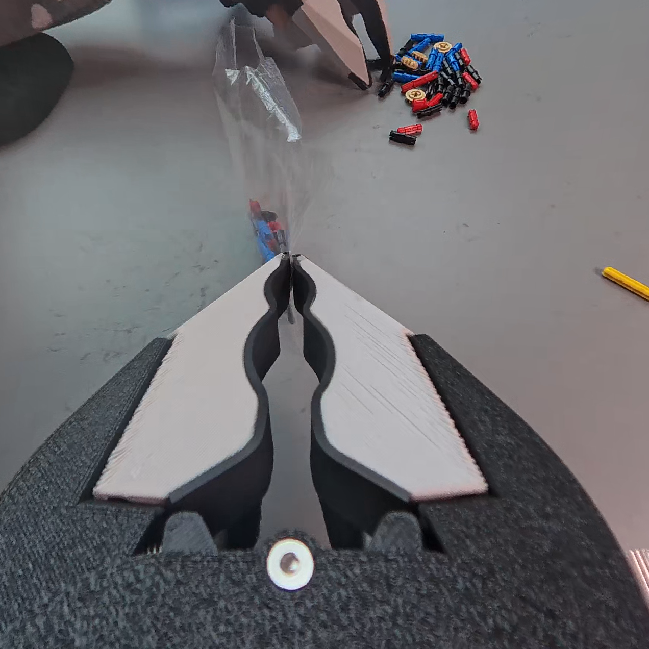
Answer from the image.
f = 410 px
Query: what is distance between point (444, 262) and point (200, 143)
Report lengths in inches.
Result: approx. 6.7 inches
Query: From where the camera sits, does point (476, 143) lie nearer than point (444, 262)? True or false?
Result: false
Query: Is the distance from the camera to point (377, 180) smaller than the distance from the camera to point (473, 451)? True or false?
Result: false
Query: I want to know how far point (200, 143) is from the camera. Report lengths in inches.
Result: approx. 9.9 inches
Query: How far does the camera sit from point (529, 592)? Report lengths in inches.
Result: approx. 2.2 inches
Query: From where this photo was taken, how far away is point (27, 96)? Report lengths in inches.
Result: approx. 10.0 inches
